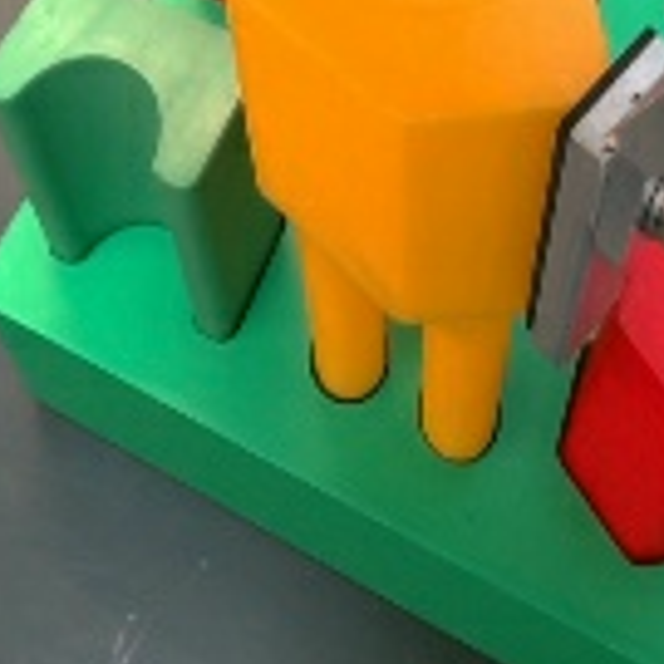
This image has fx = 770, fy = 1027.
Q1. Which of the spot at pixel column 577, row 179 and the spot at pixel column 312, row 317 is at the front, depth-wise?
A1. The spot at pixel column 577, row 179

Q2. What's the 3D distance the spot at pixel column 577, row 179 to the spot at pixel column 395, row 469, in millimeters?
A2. 102 mm

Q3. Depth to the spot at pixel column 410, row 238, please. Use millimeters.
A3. 131 mm

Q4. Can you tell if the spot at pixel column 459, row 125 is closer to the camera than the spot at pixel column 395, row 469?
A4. Yes

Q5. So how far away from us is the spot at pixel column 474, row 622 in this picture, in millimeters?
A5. 210 mm

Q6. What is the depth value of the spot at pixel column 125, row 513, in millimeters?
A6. 248 mm

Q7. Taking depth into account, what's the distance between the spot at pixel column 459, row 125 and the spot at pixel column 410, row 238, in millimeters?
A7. 21 mm

